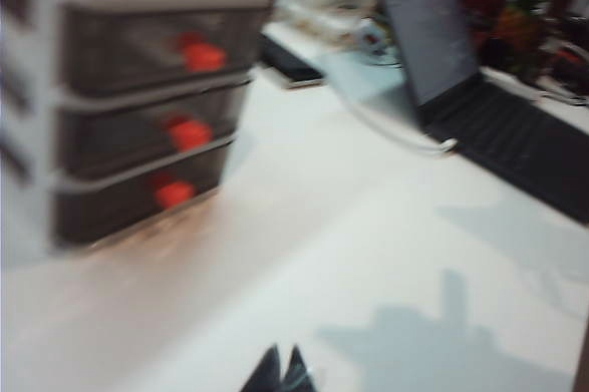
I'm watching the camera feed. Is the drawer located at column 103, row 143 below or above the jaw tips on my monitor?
above
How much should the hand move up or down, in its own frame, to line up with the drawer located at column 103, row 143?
2.5 cm down
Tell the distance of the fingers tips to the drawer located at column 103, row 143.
approximately 20.9 cm
